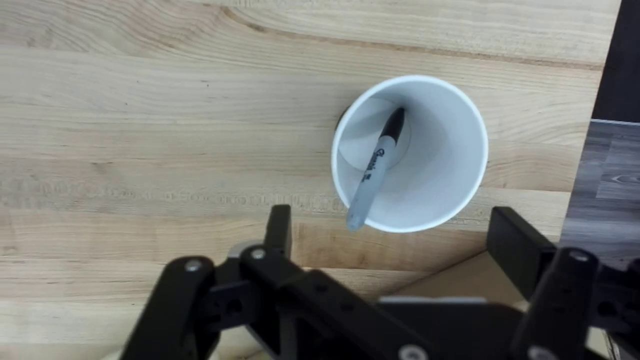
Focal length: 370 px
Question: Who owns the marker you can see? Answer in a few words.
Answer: Can't tell from the photo.

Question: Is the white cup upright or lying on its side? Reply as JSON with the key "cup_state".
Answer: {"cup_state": "upright"}

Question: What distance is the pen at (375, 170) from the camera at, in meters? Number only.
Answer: 0.219

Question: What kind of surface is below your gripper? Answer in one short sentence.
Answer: It is a light-coloured wooden surface with visible grain.

